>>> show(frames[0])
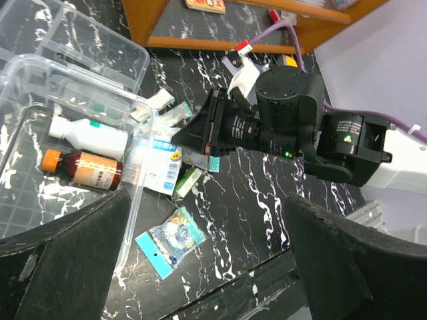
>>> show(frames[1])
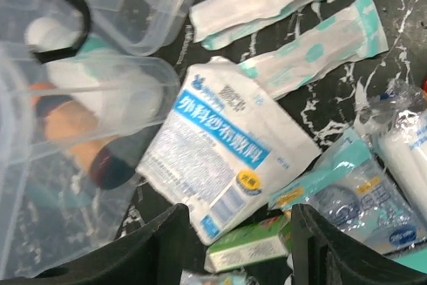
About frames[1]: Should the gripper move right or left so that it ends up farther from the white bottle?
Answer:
right
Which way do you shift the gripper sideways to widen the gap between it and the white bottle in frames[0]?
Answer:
right
